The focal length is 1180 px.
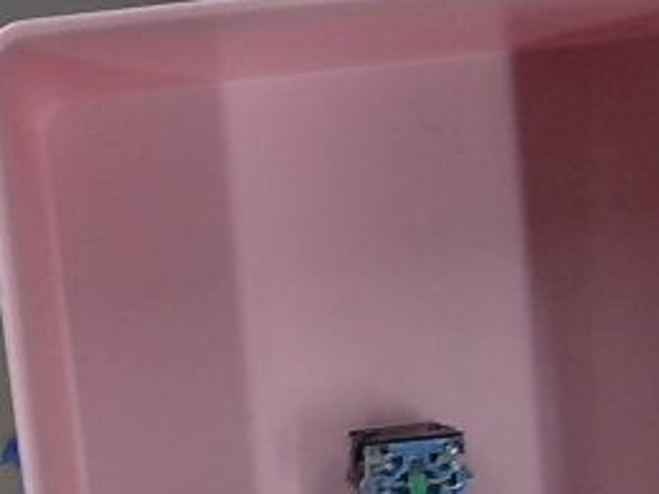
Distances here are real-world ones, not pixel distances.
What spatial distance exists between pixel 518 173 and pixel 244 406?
119 mm

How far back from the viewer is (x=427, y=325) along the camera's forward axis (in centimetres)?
40.3

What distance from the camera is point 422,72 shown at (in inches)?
15.75

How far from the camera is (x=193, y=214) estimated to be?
1.272ft

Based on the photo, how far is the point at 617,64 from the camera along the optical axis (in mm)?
411

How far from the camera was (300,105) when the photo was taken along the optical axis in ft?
1.291

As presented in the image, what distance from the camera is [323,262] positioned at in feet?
1.299

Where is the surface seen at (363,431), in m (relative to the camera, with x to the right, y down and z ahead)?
(0.011, 0.062, 0.394)

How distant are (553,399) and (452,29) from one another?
133 mm

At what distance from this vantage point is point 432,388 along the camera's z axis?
1.325ft

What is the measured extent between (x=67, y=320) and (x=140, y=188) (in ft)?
0.162

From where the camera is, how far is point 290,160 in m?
0.393

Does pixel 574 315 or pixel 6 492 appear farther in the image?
pixel 574 315

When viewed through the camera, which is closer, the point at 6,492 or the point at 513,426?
the point at 6,492

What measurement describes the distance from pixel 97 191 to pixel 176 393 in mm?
72

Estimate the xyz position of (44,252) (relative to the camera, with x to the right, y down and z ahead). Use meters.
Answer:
(-0.092, 0.001, 0.375)

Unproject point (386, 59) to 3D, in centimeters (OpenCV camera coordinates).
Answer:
(1.7, -5.9, 38.9)

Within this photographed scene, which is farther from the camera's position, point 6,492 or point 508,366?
point 508,366

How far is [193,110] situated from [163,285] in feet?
0.188

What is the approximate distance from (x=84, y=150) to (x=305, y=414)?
114 millimetres

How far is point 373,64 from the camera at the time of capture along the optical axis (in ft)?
1.298
